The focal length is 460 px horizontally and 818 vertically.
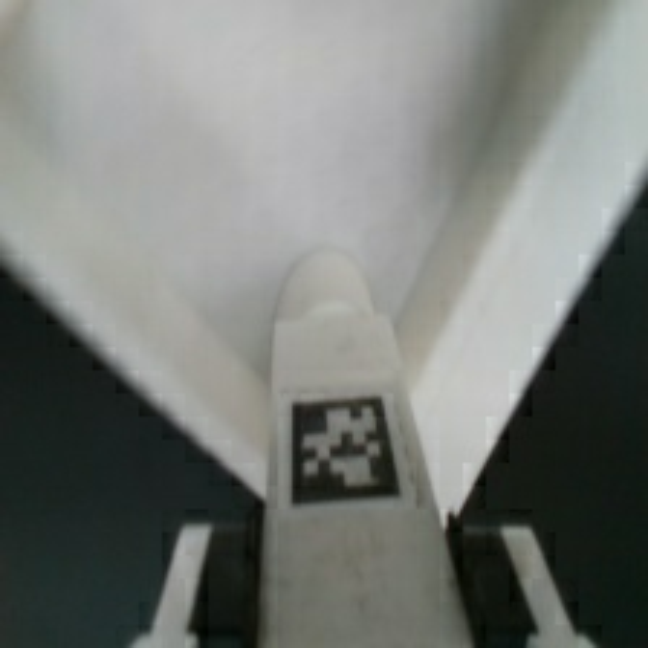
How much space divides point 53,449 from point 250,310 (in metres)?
0.07

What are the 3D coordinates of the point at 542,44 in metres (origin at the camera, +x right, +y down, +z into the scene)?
(0.063, -0.046, 0.136)

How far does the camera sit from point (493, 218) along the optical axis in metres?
0.13

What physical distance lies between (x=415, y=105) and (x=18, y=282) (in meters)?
0.12

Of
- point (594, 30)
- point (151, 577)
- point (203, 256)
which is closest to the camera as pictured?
point (594, 30)

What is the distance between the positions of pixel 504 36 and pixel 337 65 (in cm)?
5.0

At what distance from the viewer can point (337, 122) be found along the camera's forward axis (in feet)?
0.45

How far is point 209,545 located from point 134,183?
8.3cm

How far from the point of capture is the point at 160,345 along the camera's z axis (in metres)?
0.13

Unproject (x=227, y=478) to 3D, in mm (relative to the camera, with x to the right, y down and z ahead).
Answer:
(-36, 32, 163)

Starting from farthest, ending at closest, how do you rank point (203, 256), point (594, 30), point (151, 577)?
point (151, 577) → point (203, 256) → point (594, 30)

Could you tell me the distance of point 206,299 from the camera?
146mm

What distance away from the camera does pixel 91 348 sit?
0.15 meters

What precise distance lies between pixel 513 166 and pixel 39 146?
135 millimetres

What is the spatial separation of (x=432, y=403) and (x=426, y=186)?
0.128 feet

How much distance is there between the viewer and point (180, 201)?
139 millimetres

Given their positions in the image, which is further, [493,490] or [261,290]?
[493,490]

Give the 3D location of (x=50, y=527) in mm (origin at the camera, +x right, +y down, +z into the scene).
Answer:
(-98, 41, 161)

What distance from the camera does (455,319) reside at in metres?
0.13

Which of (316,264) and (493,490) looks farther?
(493,490)

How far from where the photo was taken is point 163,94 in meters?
0.13

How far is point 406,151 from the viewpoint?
0.461ft
